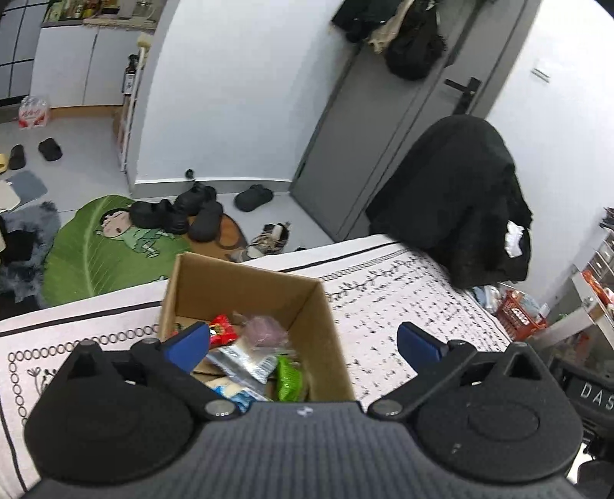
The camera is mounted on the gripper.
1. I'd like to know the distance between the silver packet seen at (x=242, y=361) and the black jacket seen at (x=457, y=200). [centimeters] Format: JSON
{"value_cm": 51.6}
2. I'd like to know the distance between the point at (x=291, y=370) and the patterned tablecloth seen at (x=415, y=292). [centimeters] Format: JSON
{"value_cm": 32.8}
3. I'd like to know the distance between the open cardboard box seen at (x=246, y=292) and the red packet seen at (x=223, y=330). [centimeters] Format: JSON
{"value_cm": 4.9}
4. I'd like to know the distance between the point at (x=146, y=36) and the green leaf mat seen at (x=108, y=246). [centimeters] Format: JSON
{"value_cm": 98.0}
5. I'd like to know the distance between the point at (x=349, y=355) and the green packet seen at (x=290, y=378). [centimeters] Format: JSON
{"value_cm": 11.7}
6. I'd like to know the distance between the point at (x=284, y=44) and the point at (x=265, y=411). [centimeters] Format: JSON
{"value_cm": 133.7}
